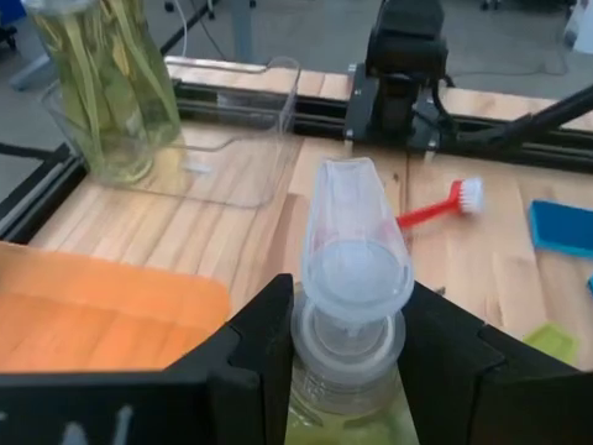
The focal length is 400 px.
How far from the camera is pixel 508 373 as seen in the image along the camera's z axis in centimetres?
5.7

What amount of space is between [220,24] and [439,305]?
10.421 ft

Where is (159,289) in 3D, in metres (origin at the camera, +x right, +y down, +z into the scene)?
(-0.113, 0.056, 0.332)

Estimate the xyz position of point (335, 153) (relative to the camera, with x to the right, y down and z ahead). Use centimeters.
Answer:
(5.2, -9.1, 53.0)

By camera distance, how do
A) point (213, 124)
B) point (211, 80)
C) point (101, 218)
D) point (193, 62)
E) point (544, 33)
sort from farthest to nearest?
point (544, 33) → point (193, 62) → point (211, 80) → point (213, 124) → point (101, 218)

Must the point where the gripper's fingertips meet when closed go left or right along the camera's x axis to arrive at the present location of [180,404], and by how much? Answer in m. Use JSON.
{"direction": "left", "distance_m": 0.023}

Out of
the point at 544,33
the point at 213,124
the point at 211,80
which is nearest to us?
the point at 213,124

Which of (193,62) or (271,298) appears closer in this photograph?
(271,298)

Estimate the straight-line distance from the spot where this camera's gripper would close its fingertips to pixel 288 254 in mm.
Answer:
306

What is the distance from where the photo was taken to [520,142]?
1.631ft

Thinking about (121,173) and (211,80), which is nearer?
(121,173)

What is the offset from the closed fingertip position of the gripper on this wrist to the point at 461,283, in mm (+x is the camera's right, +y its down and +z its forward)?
(150, 40, 280)

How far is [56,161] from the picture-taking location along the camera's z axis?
183.7 centimetres

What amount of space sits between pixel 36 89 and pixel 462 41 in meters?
2.764

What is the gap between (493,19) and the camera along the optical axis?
312.1 centimetres

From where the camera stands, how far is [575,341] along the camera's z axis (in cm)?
30.3

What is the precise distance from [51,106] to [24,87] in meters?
2.340

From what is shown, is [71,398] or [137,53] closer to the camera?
[71,398]

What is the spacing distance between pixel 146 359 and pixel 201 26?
2.944 meters

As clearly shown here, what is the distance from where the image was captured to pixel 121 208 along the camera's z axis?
1.502ft

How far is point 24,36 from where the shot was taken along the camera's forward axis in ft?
8.781

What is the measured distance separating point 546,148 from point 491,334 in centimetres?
55.2

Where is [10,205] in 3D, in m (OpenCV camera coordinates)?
(-1.159, -0.067, 1.641)

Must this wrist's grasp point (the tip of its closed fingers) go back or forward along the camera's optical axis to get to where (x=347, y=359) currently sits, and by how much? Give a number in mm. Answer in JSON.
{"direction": "back", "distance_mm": 26}

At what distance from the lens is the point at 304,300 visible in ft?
0.287

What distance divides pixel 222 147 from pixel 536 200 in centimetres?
38.5

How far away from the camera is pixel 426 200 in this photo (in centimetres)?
46.9
